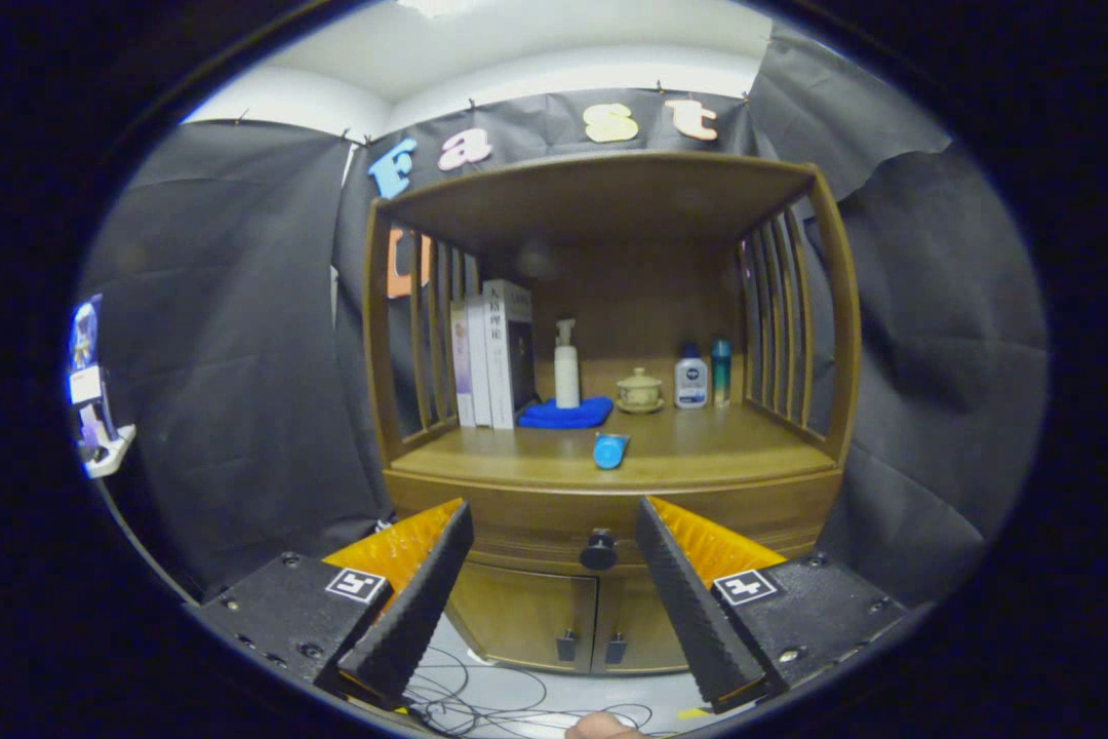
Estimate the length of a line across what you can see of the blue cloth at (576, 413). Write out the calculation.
Physical span ≈ 15.3 cm
Edge pixels: (518, 417), (611, 411)
Span in the image = √((611 - 518)² + (417 - 411)²) = 93 px
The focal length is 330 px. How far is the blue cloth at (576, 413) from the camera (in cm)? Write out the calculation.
Depth = focal length · physical span / span in the image = 330 · 15.3 / 93 = 54.3 cm
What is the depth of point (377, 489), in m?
1.098
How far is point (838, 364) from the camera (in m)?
0.254
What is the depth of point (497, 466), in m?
0.360
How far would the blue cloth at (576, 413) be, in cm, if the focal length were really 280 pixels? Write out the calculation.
Depth = focal length · physical span / span in the image = 280 · 15.3 / 93 = 46.1 cm
